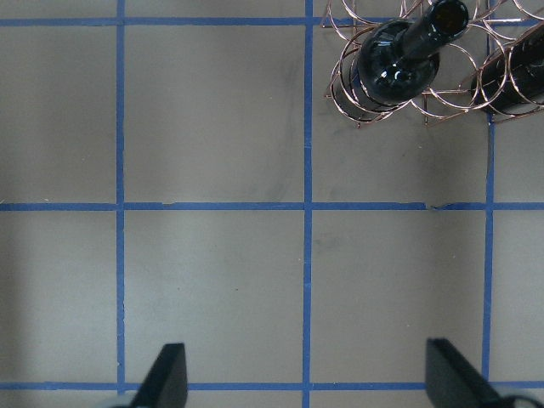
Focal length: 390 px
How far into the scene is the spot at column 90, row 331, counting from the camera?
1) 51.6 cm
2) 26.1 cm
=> 1) 51.6 cm
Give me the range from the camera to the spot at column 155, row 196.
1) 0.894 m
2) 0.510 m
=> 2) 0.510 m
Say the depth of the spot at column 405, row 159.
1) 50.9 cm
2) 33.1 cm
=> 1) 50.9 cm
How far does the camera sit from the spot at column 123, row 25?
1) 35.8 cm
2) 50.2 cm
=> 2) 50.2 cm
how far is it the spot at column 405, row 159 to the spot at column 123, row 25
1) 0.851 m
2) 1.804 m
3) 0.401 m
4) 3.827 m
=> 3) 0.401 m
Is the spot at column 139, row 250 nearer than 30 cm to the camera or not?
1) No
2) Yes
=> 1) No
